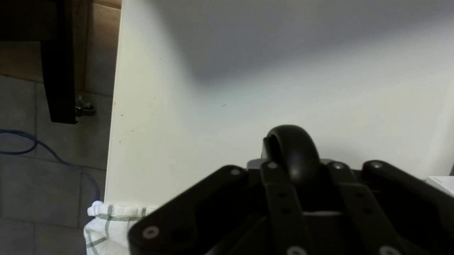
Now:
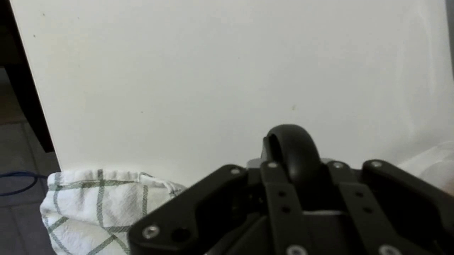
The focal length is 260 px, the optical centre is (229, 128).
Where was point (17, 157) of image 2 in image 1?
[21, 111]
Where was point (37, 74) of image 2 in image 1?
[108, 164]
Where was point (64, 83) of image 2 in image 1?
[124, 174]
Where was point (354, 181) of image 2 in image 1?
on the gripper
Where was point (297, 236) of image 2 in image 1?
on the gripper
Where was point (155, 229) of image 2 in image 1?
on the gripper
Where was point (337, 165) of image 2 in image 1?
on the gripper
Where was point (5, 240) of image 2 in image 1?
out of view
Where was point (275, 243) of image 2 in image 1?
on the gripper
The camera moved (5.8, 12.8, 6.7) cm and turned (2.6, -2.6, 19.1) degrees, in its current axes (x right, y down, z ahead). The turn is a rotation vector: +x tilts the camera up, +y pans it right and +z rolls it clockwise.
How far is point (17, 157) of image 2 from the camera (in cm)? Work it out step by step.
Match in image 1: (21, 111)
Lens distortion: small
With the camera's turn undone = (21, 111) rotated by (-2.6, 2.6, -19.1) degrees = (46, 188)
Shift in y = 188 − 157 = 31 px
Pixels from centre = 188 − 128 = 60 px
Depth = (focal length × move down − pixels from centre × move ahead) / shift = (260 × 12.8 − 60 × 6.7) / 31 = (3328 − 402) / 31 = 2926 / 31 = 94.4 cm
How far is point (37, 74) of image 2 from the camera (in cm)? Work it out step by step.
Match in image 1: (108, 164)
Lens distortion: small
With the camera's turn undone = (108, 164) rotated by (-2.6, 2.6, -19.1) degrees = (141, 211)
Shift in y = 211 − 74 = 137 px
Pixels from centre = 211 − 128 = 83 px
Depth = (focal length × move down − pixels from centre × move ahead) / shift = (260 × 12.8 − 83 × 6.7) / 137 = (3328 − 556.1) / 137 = 2771.9 / 137 = 20.2 cm
